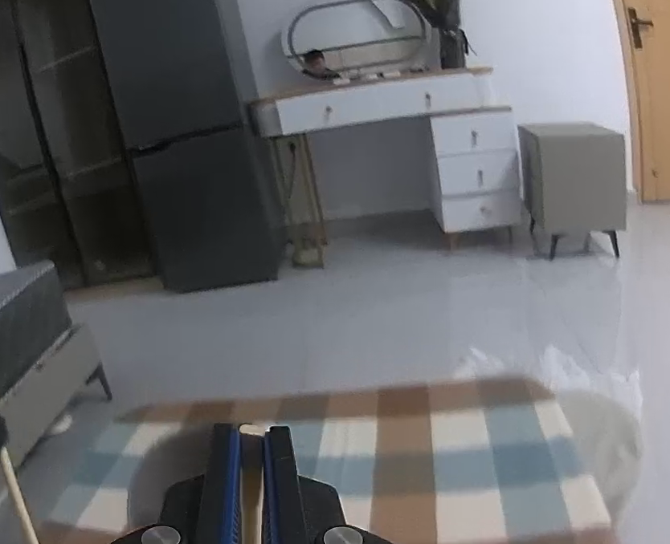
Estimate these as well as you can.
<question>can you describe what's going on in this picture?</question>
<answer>a gripper is holding a light-coloured stick over a surface covered with a checked cloth in a room with a shiny pale floor. along the far side there's a dark fridge, a white vanity with a mirror and a small grey cabinet on legs. part of a bed shows on the left and a door is at the right edge.</answer>
<question>distance from camera to the white desk at <384, 103>? Measure in m.</question>
<answer>1.74 m</answer>
<question>Camera distance of the grey cabinet at <573, 180>? Measure in m.</question>
<answer>1.62 m</answer>
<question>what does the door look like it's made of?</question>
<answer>wood</answer>
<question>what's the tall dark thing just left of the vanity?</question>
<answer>a fridge</answer>
